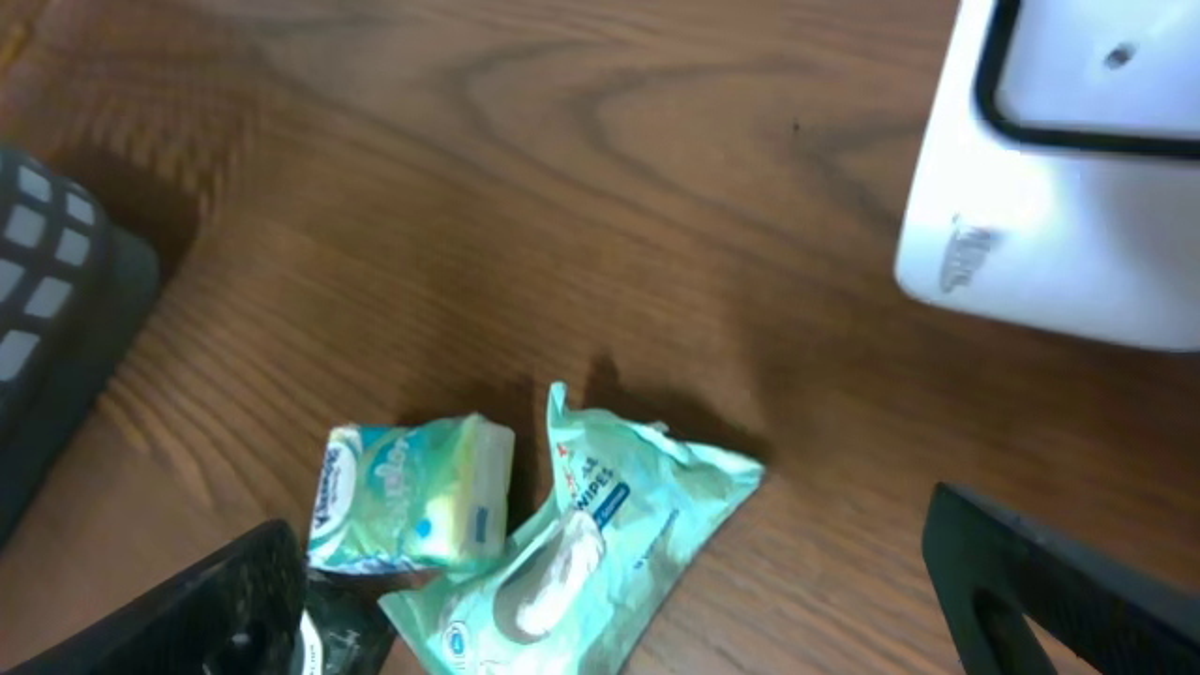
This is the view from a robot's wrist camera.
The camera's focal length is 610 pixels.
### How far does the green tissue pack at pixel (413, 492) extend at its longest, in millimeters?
~73mm

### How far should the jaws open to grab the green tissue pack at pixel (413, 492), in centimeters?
~5.1cm

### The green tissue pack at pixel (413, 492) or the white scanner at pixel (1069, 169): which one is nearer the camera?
The white scanner

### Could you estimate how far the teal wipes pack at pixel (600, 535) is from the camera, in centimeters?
~18.0cm

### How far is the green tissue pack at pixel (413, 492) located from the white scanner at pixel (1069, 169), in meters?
~0.215m

